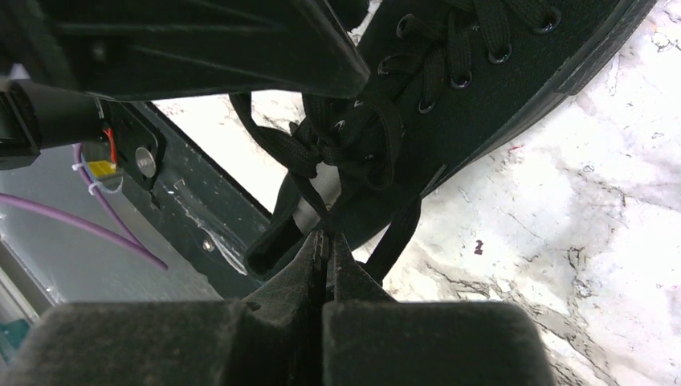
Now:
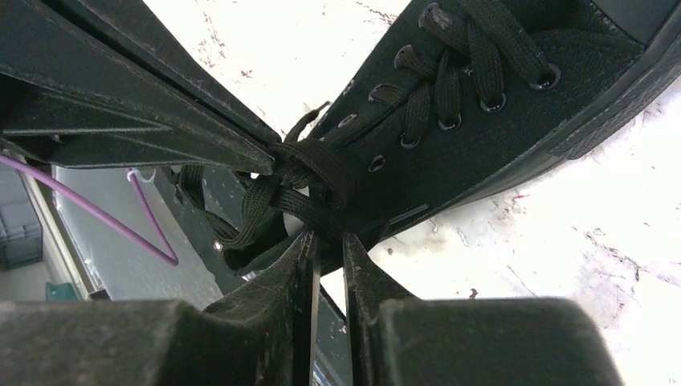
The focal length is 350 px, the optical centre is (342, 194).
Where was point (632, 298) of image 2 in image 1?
[621, 222]
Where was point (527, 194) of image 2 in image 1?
[521, 144]
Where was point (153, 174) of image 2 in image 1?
[120, 184]
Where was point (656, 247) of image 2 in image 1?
[638, 174]
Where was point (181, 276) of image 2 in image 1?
[168, 283]
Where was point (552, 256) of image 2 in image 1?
[549, 198]
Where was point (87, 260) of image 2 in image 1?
[49, 287]
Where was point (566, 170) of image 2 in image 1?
[555, 118]
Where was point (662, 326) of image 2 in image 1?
[647, 242]
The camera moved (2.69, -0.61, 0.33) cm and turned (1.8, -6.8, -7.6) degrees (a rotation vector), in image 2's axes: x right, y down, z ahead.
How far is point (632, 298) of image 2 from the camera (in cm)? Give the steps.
In image 1: (621, 222)
Lens distortion: small
Corrected for the turn = (621, 222) rotated by (-1.8, 6.8, 7.6) degrees = (690, 281)
Shift in x = 690 - 632 = 58 px
Pixels from centre = 690 - 342 = 348 px
Depth = (focal length · move right - pixels from centre · move ahead) / shift = (350 · 2.69 - 348 · 0.33) / 58 = (941.5 - 114.84) / 58 = 826.66 / 58 = 14.3 cm
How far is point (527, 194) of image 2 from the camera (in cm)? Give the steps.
In image 1: (521, 144)
Lens distortion: small
Corrected for the turn = (521, 144) rotated by (-1.8, 6.8, 7.6) degrees = (581, 181)
Shift in x = 581 - 527 = 54 px
Pixels from centre = 581 - 342 = 239 px
Depth = (focal length · move right - pixels from centre · move ahead) / shift = (350 · 2.69 - 239 · 0.33) / 54 = (941.5 - 78.87) / 54 = 862.63 / 54 = 16.0 cm
